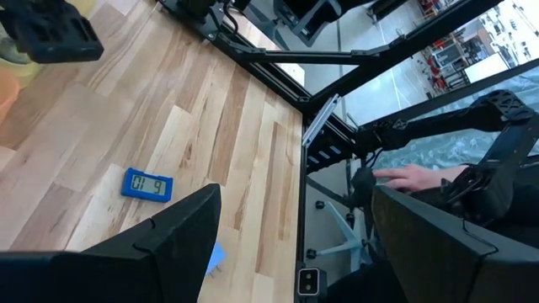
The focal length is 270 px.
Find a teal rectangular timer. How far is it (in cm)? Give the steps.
Position in the image: (145, 186)
Endpoints: (124, 181), (171, 190)
Span in pixels = √((171 − 124)² + (190 − 181)²) = 48 px
Real span ≈ 6.2 cm
Distance from the camera = focal length × real span ÷ span in pixels = 270 × 6.2 ÷ 48 = 34.9 cm
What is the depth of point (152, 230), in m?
0.068
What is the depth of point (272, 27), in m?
2.140
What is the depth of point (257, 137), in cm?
57.8
